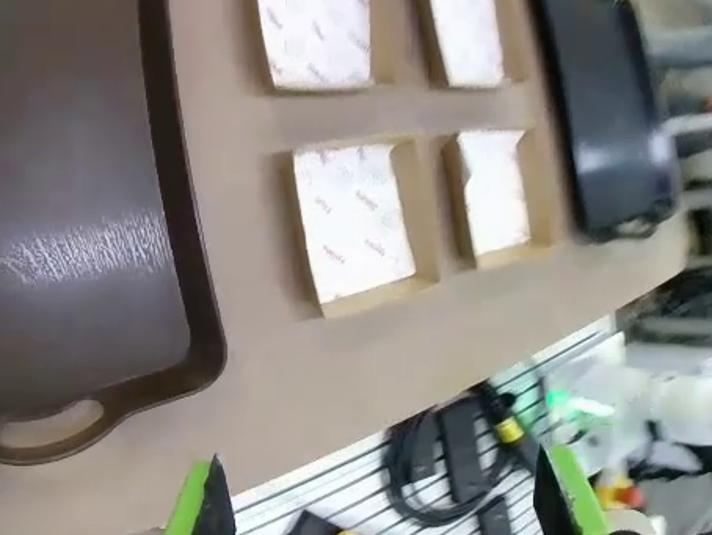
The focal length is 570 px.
> How much larger is the depth of the spot at column 584, row 101 than that of the brown tray at column 41, row 212 (mm)? Just the number.
345
> Which is nearer in depth, the spot at column 115, row 414 or the spot at column 276, row 55?
spot at column 115, row 414
> What's the range from the camera to the spot at column 565, row 190 (mm)? Just the number.
684
> From where this photo was taken, how far away is the spot at column 541, row 93 (mm)? Just the number.
663
> What is the depth value of the spot at column 113, row 350 (mm)? Just the number.
391
> How far does the spot at column 251, row 109 lie from the point of view of this shot (mm)? Just the number.
456
> Estimate how far the brown tray at column 41, row 212 lies from the spot at column 541, row 93 in the physical scene. Use mm. Just the number.
574
